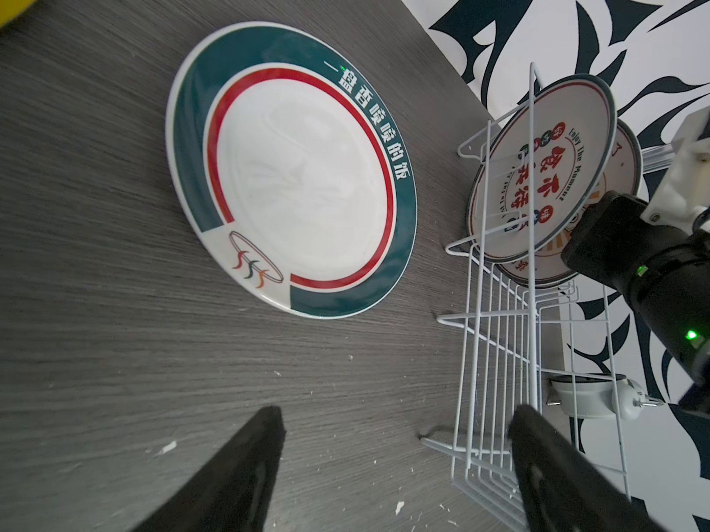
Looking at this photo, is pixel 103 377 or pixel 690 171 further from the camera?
pixel 690 171

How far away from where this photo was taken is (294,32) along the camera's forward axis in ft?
0.72

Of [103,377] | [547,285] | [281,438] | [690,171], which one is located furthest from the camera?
[547,285]

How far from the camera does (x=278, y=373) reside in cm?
20.9

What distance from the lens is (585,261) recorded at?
22.9cm

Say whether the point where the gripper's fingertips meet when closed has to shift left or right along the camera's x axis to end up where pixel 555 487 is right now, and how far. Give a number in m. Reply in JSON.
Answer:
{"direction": "right", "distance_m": 0.031}

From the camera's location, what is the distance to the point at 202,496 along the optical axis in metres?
0.07

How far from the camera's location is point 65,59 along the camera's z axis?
159mm

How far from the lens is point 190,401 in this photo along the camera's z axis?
6.89 inches

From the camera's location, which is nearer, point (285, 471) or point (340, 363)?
point (285, 471)

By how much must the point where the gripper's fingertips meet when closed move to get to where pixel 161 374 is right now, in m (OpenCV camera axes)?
(-0.110, 0.005, 0.072)

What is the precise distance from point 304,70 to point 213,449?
0.25 metres

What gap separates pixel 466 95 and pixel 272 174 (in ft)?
1.28

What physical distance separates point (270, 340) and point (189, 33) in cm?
19.2

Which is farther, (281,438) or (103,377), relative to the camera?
(103,377)

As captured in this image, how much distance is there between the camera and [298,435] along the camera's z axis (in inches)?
8.33

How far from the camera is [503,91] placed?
0.51 metres

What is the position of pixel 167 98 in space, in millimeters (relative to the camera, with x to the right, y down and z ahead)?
(-109, -93, 187)

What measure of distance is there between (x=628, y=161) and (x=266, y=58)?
343 millimetres

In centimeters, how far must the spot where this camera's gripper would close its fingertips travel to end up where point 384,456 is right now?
19.3

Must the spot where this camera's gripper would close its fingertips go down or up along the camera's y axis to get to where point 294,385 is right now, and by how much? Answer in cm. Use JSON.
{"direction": "down", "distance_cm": 2.9}

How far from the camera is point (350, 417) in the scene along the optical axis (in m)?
0.24

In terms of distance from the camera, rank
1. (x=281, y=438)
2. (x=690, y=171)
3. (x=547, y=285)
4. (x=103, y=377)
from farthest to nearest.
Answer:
1. (x=547, y=285)
2. (x=690, y=171)
3. (x=103, y=377)
4. (x=281, y=438)

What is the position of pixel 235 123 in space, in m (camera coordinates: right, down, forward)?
(-0.077, -0.088, 0.205)

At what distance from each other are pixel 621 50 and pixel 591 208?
0.40 m

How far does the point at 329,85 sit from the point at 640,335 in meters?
0.73

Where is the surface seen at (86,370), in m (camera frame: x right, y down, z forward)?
(-0.119, 0.044, 0.151)
